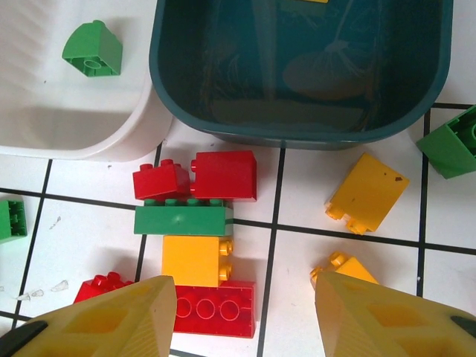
Question: If the arm carries something sideways from the green brick near <93, 49> to the long red brick near <214, 309>, which direction does it move across the picture, left or right?
Answer: right

Question: If a tool sweeps the green brick near <93, 49> rightward in the camera image, does the green brick near <93, 49> get closer to the orange block near <193, 260>?
Answer: yes

